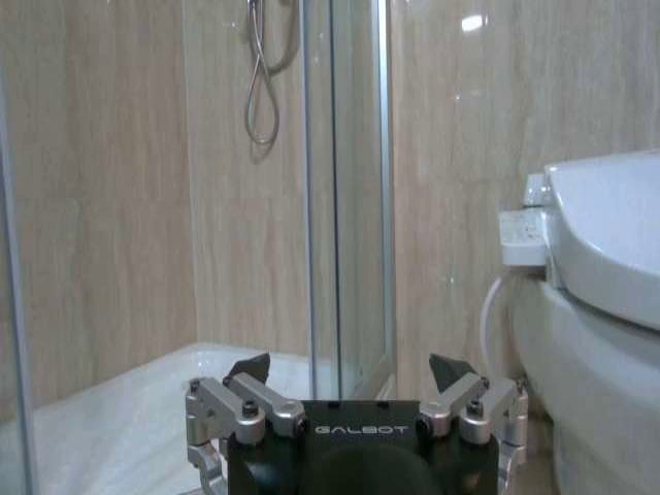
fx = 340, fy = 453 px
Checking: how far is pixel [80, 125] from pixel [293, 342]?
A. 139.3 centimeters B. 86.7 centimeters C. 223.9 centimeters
B. 86.7 centimeters
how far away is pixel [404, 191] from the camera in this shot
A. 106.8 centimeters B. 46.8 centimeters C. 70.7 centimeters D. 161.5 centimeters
A. 106.8 centimeters
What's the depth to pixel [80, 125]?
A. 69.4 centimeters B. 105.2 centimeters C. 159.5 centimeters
B. 105.2 centimeters
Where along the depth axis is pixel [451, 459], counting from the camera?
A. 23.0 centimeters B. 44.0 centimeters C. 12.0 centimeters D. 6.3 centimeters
C. 12.0 centimeters
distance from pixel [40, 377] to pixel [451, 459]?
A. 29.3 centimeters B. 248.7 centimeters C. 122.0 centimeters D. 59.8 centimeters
C. 122.0 centimeters
